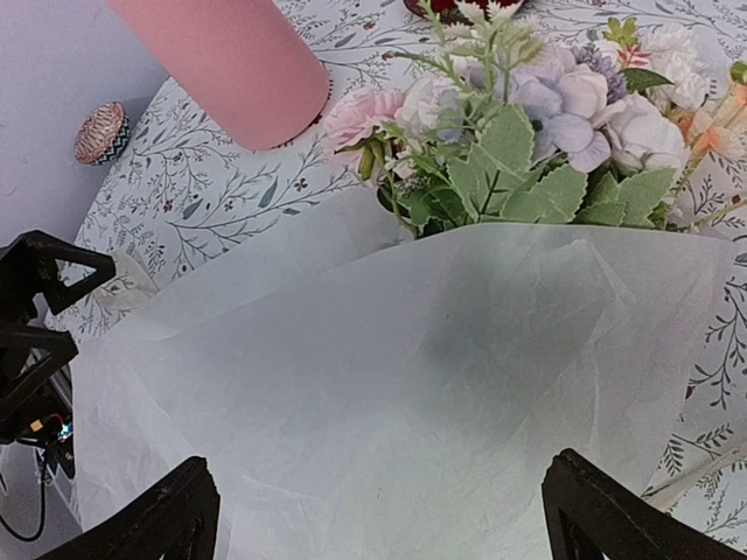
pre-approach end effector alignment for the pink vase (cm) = 11 to the left and 14 up
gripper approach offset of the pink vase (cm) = 26
